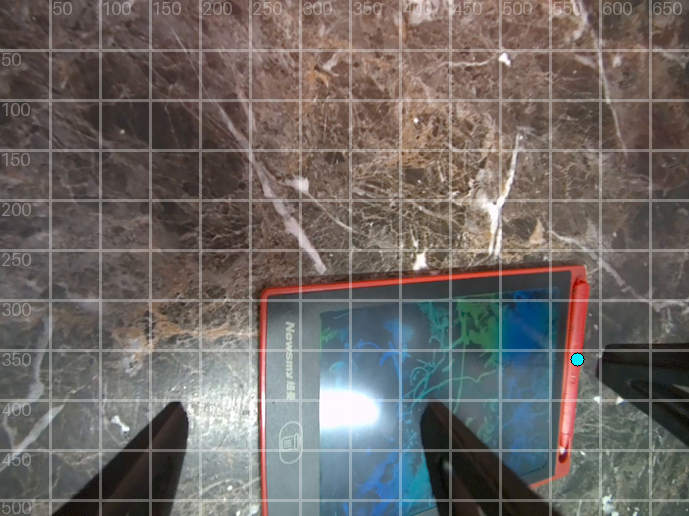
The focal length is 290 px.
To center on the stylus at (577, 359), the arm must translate right.
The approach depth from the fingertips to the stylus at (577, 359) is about 8.4 centimeters.
